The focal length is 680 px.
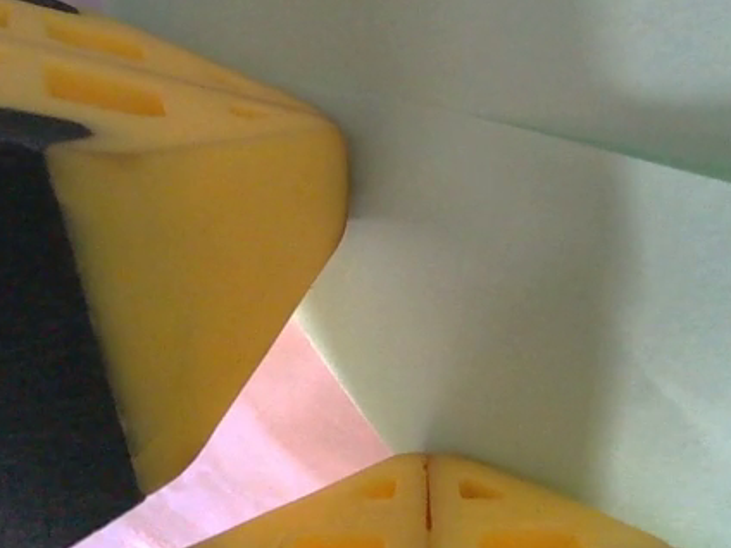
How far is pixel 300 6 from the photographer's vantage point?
0.263ft

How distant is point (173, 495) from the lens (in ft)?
0.45

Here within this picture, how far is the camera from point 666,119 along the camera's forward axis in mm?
62

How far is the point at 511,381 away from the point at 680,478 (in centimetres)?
2.2

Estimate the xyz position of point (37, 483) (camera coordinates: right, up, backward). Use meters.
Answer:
(-0.027, -0.017, -0.060)

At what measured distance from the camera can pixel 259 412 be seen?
11.2 cm

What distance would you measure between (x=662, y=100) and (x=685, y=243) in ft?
0.05

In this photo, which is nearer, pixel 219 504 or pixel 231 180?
pixel 231 180

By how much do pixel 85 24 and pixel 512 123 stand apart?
2.01 inches

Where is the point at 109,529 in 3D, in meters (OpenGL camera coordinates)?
(-0.056, -0.056, -0.156)

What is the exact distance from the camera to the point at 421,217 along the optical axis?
81 millimetres

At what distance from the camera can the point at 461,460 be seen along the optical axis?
0.09 m

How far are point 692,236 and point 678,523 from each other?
0.04 m

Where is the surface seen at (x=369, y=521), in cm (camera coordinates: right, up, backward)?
(0.1, -2.6, -7.4)

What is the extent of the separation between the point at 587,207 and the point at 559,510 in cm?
3.3

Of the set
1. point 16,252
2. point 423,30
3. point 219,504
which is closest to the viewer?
point 16,252

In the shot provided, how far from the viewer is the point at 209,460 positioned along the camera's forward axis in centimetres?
12.5

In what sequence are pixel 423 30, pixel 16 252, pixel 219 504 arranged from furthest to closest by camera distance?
pixel 219 504 → pixel 423 30 → pixel 16 252

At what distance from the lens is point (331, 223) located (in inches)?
3.24

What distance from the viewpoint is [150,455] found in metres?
0.06

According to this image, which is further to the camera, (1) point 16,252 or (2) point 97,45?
(2) point 97,45

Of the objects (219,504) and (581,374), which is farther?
(219,504)

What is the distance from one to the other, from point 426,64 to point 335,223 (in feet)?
0.07
